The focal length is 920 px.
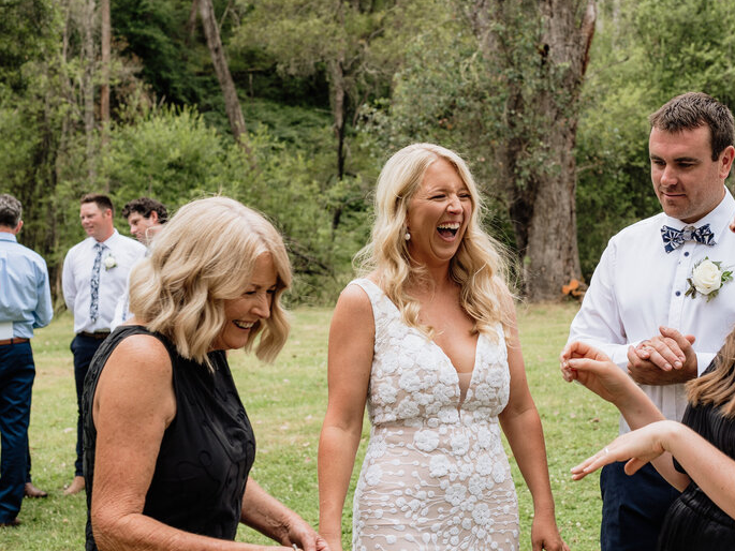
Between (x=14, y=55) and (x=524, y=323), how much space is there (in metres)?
11.6

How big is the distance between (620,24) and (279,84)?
47.6ft

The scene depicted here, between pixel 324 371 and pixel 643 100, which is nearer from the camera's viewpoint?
pixel 324 371

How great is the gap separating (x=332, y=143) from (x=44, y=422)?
83.7 feet

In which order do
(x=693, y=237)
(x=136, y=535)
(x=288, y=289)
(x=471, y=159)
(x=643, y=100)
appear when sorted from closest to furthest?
1. (x=136, y=535)
2. (x=288, y=289)
3. (x=693, y=237)
4. (x=471, y=159)
5. (x=643, y=100)

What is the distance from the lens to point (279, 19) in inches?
1296

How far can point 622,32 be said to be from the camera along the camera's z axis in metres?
37.7

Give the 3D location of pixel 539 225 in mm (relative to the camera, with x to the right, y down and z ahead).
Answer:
(4247, -1232, 22562)

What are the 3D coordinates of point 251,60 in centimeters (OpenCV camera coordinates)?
(-494, -921, 4017)

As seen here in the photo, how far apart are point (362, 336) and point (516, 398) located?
649 mm

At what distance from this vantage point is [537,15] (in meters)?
21.1

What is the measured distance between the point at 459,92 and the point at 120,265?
1490 cm

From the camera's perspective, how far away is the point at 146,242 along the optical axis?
31.7 feet

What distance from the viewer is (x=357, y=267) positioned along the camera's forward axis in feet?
10.9

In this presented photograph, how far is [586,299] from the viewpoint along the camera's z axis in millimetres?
3847

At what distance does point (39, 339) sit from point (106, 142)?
8345 millimetres

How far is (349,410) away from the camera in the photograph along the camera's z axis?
3.02m

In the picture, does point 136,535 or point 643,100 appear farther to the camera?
point 643,100

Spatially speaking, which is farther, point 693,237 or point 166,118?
point 166,118

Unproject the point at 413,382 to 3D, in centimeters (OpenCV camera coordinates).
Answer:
(15, 35, 296)

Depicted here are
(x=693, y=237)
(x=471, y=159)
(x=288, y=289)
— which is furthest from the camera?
(x=471, y=159)

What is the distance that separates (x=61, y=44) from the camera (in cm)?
2553

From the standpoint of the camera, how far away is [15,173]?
80.7ft
